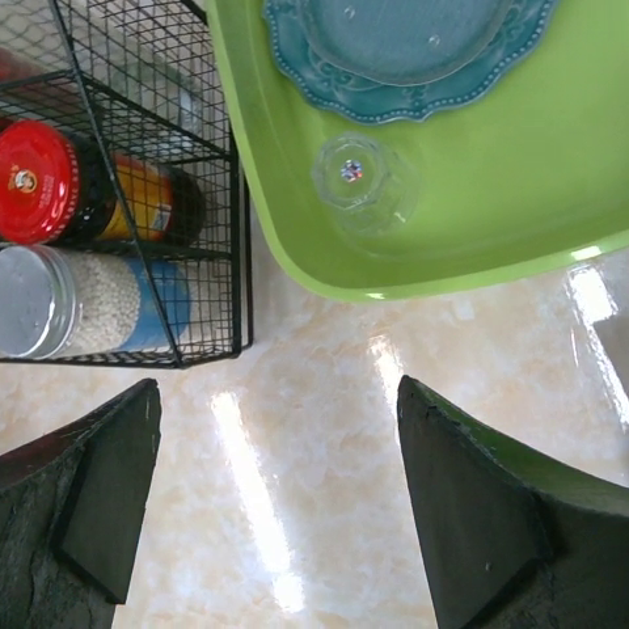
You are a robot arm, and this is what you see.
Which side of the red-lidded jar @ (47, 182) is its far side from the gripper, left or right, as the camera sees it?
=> left
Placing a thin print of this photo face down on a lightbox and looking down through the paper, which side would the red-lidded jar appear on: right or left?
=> right
